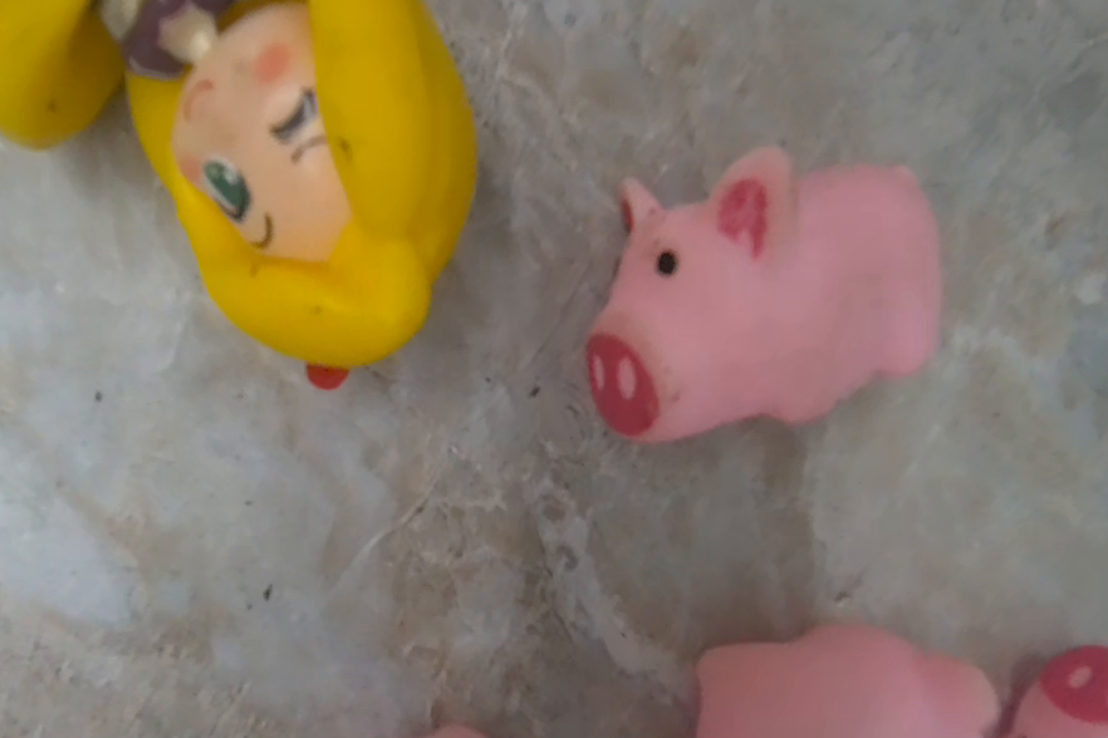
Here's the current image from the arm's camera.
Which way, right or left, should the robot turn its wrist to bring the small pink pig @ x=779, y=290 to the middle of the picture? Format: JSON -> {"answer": "right"}
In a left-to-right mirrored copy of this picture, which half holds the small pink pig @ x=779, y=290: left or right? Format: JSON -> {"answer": "left"}
